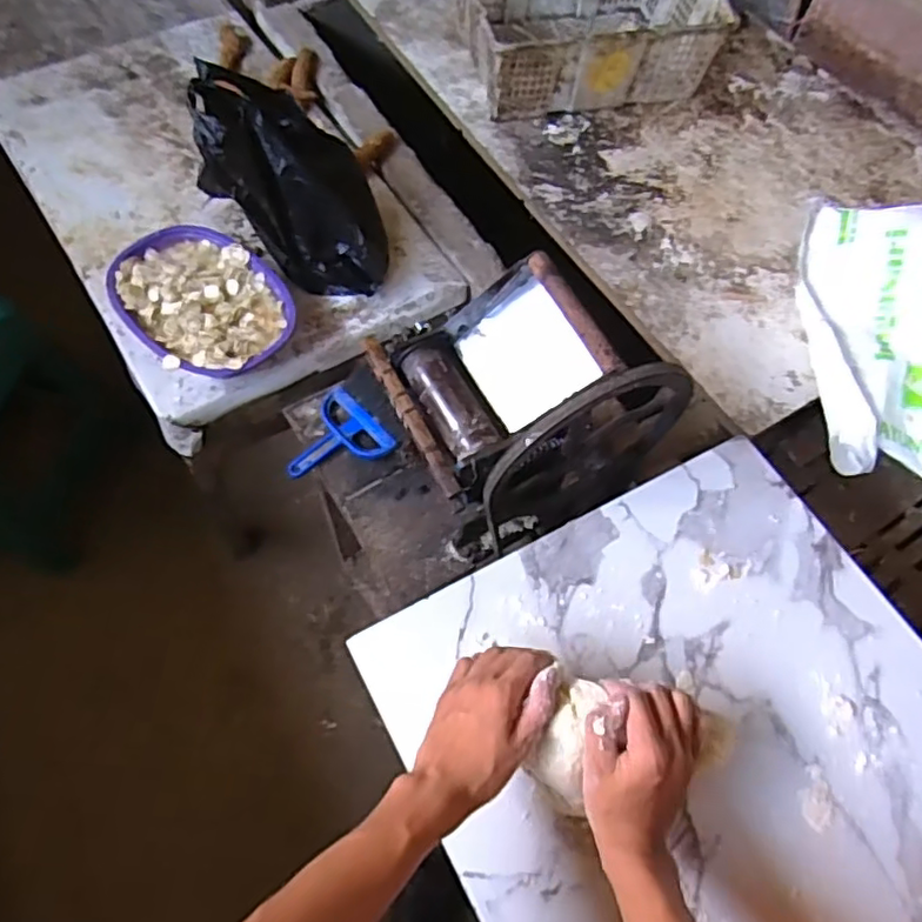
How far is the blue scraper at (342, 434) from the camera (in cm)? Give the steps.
Edges: (360, 402), (290, 478)
Real size ≈ 15.0 cm
Apparent size = √((360 - 290)² + (478 - 402)²) = 103 px
Focal length ≈ 700 px
Depth = focal length × real size / apparent size = 700 × 15.0 / 103 = 101.9 cm
